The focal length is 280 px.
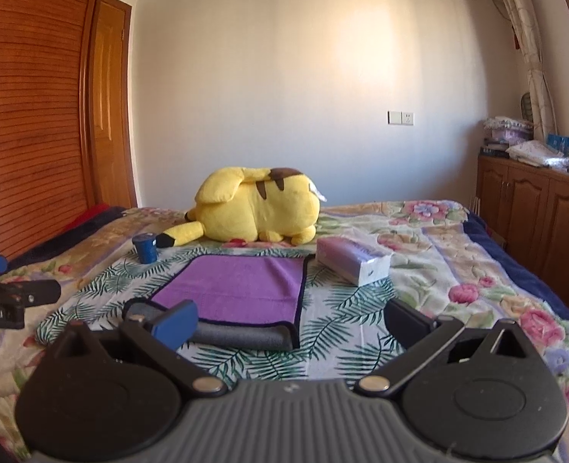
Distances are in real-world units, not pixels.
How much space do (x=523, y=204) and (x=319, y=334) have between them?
53.98 inches

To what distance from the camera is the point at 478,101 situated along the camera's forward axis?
1397 millimetres

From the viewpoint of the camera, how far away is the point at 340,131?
1646 millimetres

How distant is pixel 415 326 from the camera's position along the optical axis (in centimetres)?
9.4

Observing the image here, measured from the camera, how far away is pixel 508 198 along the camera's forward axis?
120.1cm

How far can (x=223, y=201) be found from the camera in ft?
2.562

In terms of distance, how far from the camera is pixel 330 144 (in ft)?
5.516

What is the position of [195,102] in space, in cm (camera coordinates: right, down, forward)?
(-60.0, -86.2, 169.3)

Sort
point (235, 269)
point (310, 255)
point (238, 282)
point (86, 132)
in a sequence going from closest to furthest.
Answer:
point (238, 282) < point (235, 269) < point (310, 255) < point (86, 132)

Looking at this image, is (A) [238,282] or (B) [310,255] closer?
(A) [238,282]

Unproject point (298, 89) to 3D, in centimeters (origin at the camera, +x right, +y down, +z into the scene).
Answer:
(8.2, -87.7, 159.6)

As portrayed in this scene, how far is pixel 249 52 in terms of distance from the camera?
5.084ft

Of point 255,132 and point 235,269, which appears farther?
point 255,132

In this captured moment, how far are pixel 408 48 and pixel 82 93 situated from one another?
5.874 ft

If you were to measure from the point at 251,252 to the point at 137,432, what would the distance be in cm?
66.2

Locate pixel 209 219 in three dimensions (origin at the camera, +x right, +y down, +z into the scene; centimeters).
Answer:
(-21.6, -3.5, 79.6)

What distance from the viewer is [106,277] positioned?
0.566 meters

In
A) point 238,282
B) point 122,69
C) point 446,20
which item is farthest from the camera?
point 122,69

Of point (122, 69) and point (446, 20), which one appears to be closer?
point (446, 20)

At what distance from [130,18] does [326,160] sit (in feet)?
6.234

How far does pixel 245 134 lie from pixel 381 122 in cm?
86.0

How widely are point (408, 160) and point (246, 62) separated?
1.206 metres

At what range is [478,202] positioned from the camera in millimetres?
1510
